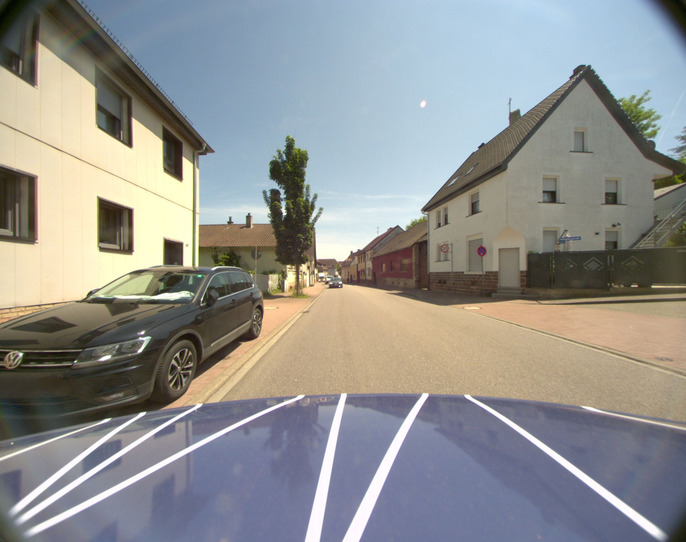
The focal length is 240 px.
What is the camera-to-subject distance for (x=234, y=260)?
19.8 metres

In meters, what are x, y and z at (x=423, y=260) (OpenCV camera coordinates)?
(7.76, -1.30, 23.78)

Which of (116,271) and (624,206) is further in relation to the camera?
(624,206)

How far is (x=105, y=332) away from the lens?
2.56 meters

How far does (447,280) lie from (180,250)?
55.4 feet

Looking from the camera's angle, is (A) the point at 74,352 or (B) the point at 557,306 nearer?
(A) the point at 74,352

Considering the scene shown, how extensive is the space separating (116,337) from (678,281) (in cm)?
1701

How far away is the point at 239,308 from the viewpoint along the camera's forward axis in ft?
15.4

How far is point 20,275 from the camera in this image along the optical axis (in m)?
3.95

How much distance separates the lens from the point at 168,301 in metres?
4.31

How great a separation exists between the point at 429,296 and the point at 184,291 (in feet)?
50.4

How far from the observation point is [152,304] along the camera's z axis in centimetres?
362

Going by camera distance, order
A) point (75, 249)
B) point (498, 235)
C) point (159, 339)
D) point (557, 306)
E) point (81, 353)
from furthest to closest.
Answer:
point (498, 235) > point (557, 306) > point (75, 249) > point (159, 339) > point (81, 353)

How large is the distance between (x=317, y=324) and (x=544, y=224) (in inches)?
516

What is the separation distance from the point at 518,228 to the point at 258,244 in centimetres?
1796

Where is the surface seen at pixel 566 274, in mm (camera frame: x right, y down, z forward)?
(10253, 51, 11111)

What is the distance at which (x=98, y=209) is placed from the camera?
5.45m

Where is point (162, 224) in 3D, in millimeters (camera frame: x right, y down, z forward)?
(-5540, -1492, 7353)

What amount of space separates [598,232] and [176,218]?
20088 mm

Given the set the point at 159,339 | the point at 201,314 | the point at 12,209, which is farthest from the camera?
the point at 12,209

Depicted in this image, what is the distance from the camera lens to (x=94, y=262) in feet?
17.1

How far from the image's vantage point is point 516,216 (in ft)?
41.0

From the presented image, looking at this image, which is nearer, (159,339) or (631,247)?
(159,339)
